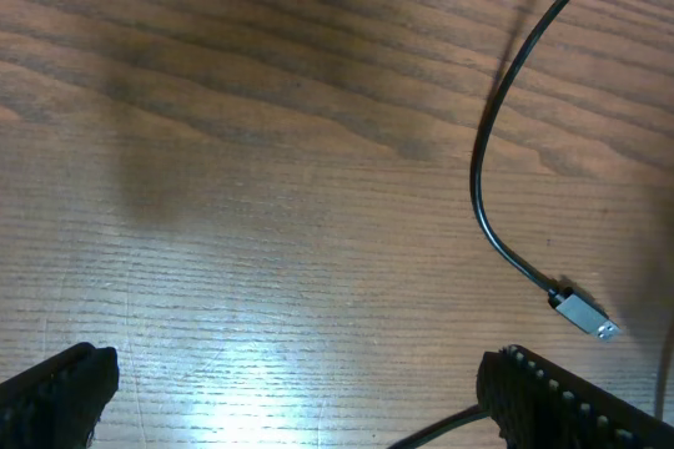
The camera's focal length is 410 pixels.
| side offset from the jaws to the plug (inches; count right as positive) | 6 |
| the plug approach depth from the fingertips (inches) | 4 |
